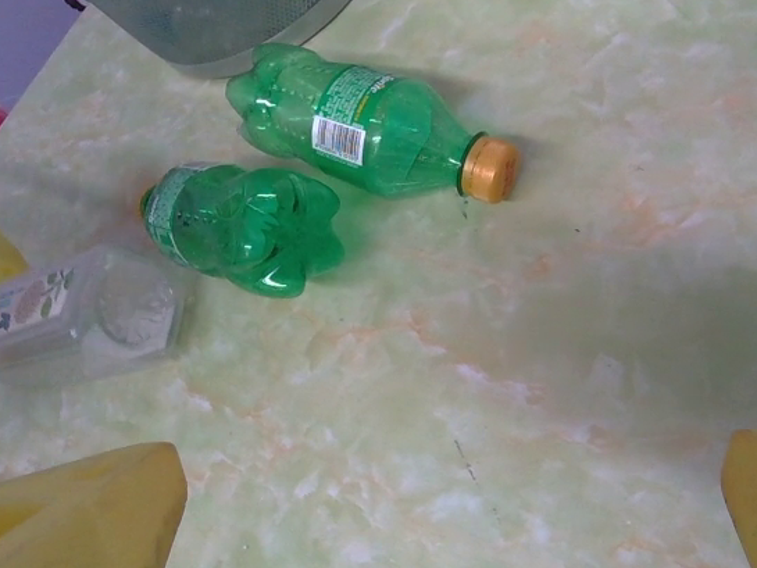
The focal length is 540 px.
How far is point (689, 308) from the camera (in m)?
0.220
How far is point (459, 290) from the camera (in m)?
0.261
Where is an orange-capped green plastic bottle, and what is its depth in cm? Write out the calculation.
Position in the image: (377, 129)
Endpoints: (356, 185), (387, 74)
Span in pixels = √((387 - 356)² + (185 - 74)²) = 115 px
True span ≈ 5.5 cm
Depth = focal length × true span / span in pixels = 540 × 5.5 / 115 = 25.8 cm
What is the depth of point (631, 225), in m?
0.243
